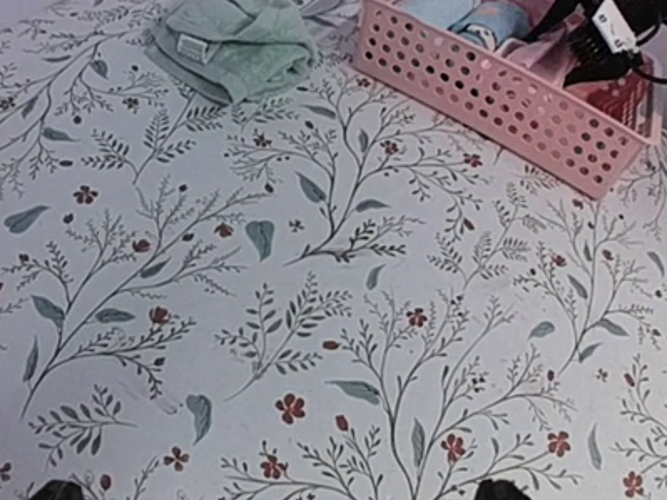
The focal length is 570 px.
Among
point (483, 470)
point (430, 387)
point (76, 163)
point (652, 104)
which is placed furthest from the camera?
point (652, 104)

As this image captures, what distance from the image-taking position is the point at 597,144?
449mm

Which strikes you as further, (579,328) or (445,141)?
(445,141)

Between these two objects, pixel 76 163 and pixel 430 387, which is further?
pixel 76 163

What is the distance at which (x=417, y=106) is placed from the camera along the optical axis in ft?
1.68

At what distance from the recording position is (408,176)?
0.45 m

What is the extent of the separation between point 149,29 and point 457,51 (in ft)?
0.96

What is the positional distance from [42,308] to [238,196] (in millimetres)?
155

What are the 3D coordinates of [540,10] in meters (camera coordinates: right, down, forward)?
(0.242, -0.268, 0.585)

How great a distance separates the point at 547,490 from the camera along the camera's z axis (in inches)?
11.89

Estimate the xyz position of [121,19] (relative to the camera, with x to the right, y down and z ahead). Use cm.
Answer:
(-20.9, -23.1, 50.9)

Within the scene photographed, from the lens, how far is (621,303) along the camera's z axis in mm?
412

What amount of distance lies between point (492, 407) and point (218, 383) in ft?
0.54

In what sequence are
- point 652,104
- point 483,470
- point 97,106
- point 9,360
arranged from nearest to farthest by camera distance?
point 9,360 < point 483,470 < point 97,106 < point 652,104

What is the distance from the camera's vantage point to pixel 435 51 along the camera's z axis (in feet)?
1.55

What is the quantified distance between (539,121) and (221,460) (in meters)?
0.37

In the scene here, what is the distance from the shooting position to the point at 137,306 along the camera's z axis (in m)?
0.32

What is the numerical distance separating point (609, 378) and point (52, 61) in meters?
0.52

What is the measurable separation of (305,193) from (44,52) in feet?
0.93

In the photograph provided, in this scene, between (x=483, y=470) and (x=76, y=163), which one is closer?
(x=483, y=470)

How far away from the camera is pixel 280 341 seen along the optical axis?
0.33m

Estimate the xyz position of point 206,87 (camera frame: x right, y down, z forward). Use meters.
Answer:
(-0.105, -0.136, 0.456)

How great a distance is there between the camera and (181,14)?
0.46 metres
